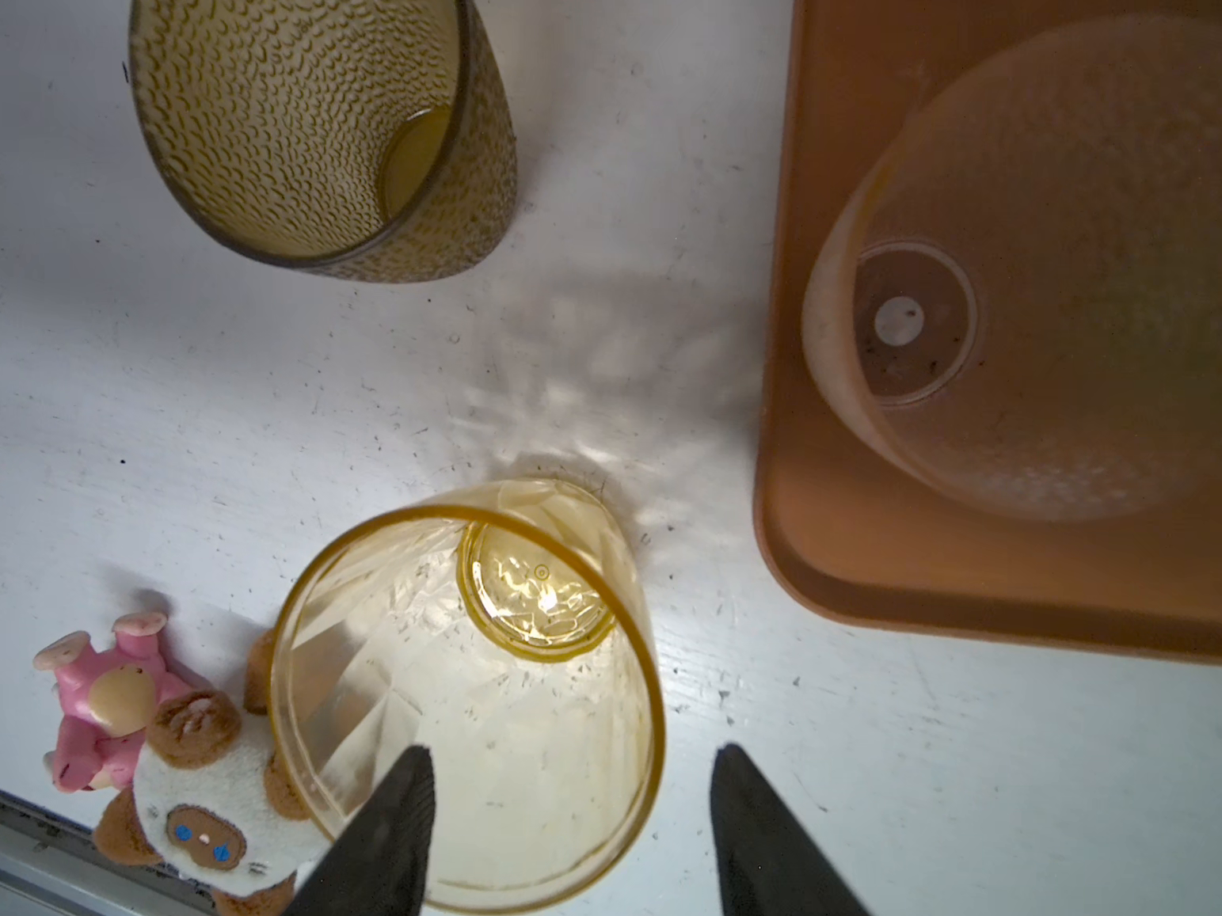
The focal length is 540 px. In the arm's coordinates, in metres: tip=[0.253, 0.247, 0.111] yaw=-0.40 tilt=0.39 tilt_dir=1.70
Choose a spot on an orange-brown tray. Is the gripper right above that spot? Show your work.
Orange-brown tray: pixel (1207, 579)
Where the gripper would land: (624, 580)
Gap right in the image ≈ 0.175 m
Gap up in the image ≈ 0.009 m
Image right, in the arm's axes = (cos(yaw), sin(yaw)) = (cos(-0.40), sin(-0.40)) = (0.921, -0.389)
Image up, in the arm's axes = (-sin(yaw), cos(yaw)) = (0.389, 0.921)
Move = gap right * image right + gap up * image up = 0.175 * (0.921, -0.389) + 0.009 * (0.389, 0.921) = (0.165, -0.060) m
New position = tip + move = (0.253, 0.247) + (0.165, -0.060) = (0.418, 0.187) m
Length of the move = sqrt(0.165^2 + (-0.060)^2) = 0.176 m
Lined up (within 0.02 m)? 0.176 >= 0.02, so no
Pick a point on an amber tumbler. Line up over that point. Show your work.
Amber tumbler: pixel (325, 120)
Where the gripper would land: (624, 580)
Gap right in the image ≈ -0.085 m
Gap up in the image ≈ 0.136 m
Image right, in the arm's axes = (cos(yaw), sin(yaw)) = (cos(-0.40), sin(-0.40)) = (0.921, -0.389)
Image up, in the arm's axes = (-sin(yaw), cos(yaw)) = (0.389, 0.921)
Move = gap right * image right + gap up * image up = -0.085 * (0.921, -0.389) + 0.136 * (0.389, 0.921) = (-0.025, 0.158) m
New position = tip + move = (0.253, 0.247) + (-0.025, 0.158) = (0.228, 0.405) m
Length of the move = sqrt((-0.025)^2 + 0.158^2) = 0.160 m
Lined up before moving (within 0.02 m)? 0.160 >= 0.02, so no
